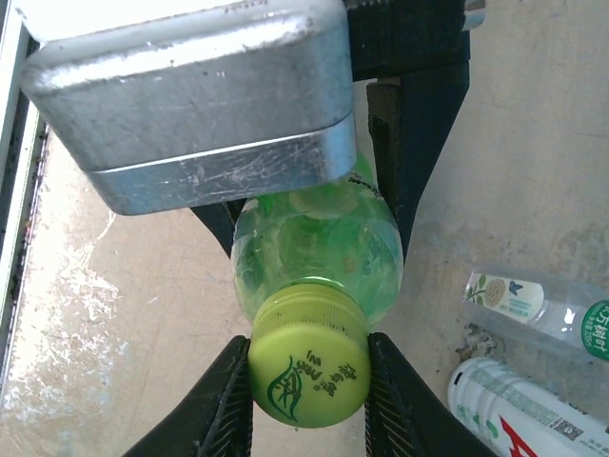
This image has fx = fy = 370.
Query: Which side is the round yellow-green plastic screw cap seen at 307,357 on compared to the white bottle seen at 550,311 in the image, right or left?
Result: Left
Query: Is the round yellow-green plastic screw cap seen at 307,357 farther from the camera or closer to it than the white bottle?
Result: Closer
